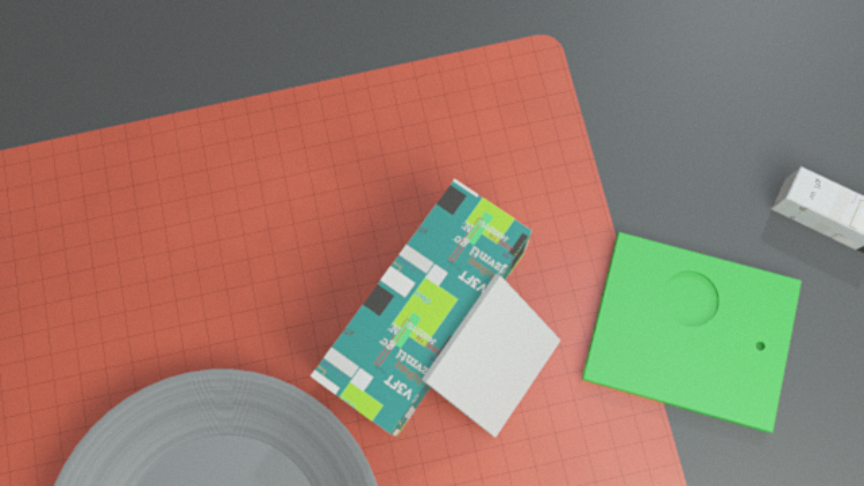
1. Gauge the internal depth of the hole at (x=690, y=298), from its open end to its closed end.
3 mm
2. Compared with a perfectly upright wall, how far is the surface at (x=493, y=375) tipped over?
38 deg
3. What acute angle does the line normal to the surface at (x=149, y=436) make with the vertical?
29 deg
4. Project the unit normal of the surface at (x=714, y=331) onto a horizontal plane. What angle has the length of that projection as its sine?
0 deg
